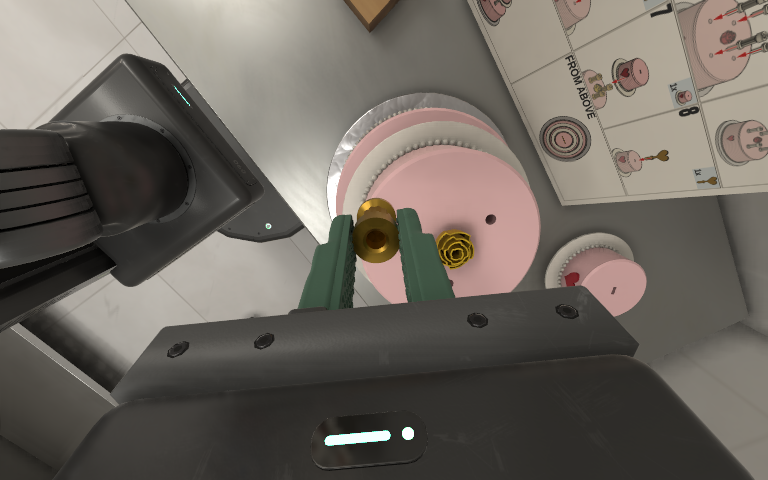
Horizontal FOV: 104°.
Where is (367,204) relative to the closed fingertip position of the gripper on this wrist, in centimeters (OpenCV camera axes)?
(-0.5, -1.4, 1.4)

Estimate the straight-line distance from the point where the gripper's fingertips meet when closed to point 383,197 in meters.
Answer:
0.10

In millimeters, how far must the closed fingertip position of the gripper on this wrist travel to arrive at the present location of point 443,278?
68

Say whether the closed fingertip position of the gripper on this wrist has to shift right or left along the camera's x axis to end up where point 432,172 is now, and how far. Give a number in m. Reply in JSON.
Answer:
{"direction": "right", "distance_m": 0.046}

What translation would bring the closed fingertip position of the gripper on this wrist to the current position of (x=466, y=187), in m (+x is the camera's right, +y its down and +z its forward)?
(0.076, -0.039, 0.098)

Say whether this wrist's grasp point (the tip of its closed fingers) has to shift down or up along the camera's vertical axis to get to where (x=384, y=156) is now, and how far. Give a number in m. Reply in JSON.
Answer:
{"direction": "up", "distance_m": 0.081}

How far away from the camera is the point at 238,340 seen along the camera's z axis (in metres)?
0.07

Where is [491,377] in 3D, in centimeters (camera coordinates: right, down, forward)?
(2.0, 2.6, 5.7)

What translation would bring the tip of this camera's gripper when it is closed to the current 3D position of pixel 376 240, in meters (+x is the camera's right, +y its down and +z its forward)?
(0.000, 0.007, -0.005)

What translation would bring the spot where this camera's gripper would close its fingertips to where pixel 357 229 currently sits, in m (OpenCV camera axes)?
(-0.008, 0.002, -0.019)

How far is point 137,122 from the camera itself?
1.430 ft

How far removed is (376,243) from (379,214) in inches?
0.68

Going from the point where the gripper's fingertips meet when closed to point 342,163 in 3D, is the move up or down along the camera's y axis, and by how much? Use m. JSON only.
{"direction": "up", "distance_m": 0.109}

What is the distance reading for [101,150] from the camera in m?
0.35

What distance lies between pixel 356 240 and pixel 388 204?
42 mm

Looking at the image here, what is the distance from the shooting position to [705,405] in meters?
0.55

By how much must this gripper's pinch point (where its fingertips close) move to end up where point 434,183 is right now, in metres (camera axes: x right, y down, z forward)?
(0.048, -0.042, 0.096)

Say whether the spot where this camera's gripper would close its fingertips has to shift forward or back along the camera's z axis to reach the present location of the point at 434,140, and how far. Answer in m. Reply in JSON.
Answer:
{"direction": "forward", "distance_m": 0.147}

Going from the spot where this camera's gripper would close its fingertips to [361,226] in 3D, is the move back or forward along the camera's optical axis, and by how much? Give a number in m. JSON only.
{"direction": "back", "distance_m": 0.019}
